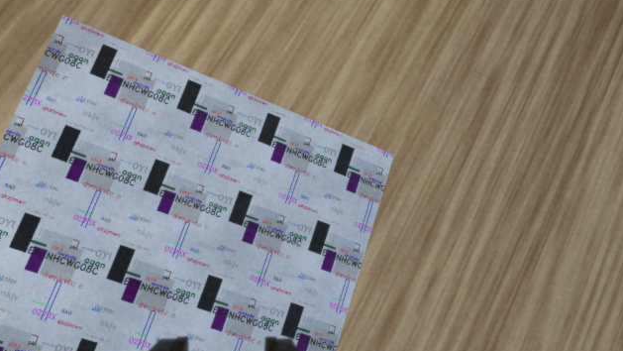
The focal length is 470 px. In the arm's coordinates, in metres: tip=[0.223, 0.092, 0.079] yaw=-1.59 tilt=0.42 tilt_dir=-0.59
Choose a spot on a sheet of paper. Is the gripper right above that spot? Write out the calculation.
Sheet of paper: at (144, 248)
Going straight down, the gripper lands at: (187, 277)
Error right in the picture ≈ -0.024 m
Error up in the picture ≈ 0.016 m
Picture right, in the arm's axes = (cos(yaw), sin(yaw)) = (cos(-1.59), sin(-1.59)) = (-0.019, -1.000)
Picture up, in the arm's axes = (-sin(yaw), cos(yaw)) = (1.000, -0.019)
Move = error right × picture right + error up × picture up = -0.024 × (-0.019, -1.000) + 0.016 × (1.000, -0.019) = (0.016, 0.024) m
New position = tip + move = (0.223, 0.092) + (0.016, 0.024) = (0.239, 0.116) m
Distance to move = √(0.016² + 0.024²) = 0.029 m
Lined up (within 0.02 m)? 0.029 ≥ 0.02, so no
